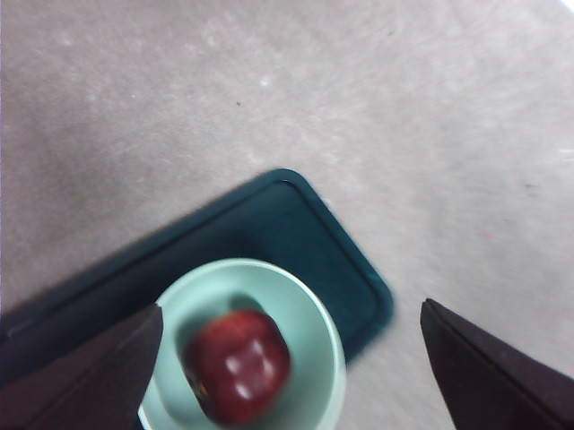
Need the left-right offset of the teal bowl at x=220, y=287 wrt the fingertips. 0.052 m left
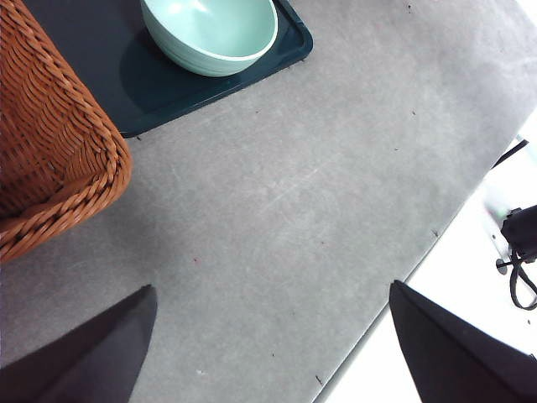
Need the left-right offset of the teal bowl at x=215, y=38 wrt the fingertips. 0.060 m left
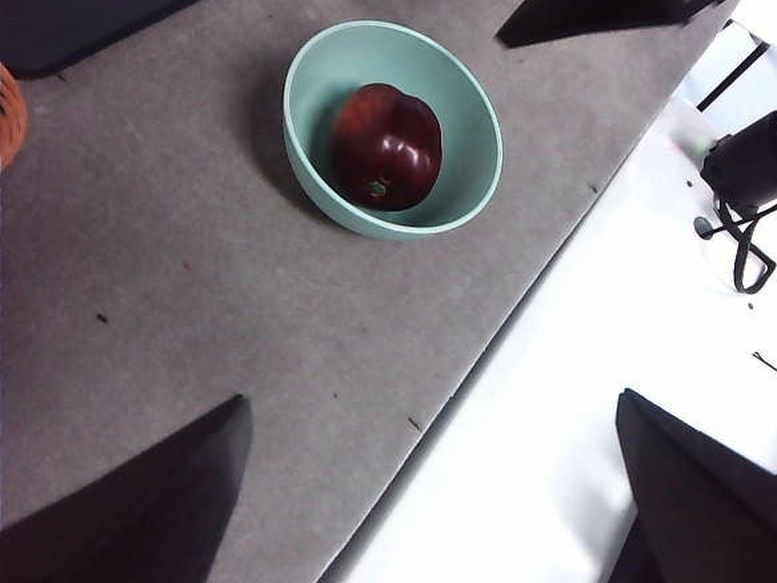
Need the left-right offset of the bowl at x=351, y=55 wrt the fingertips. 0.048 m left
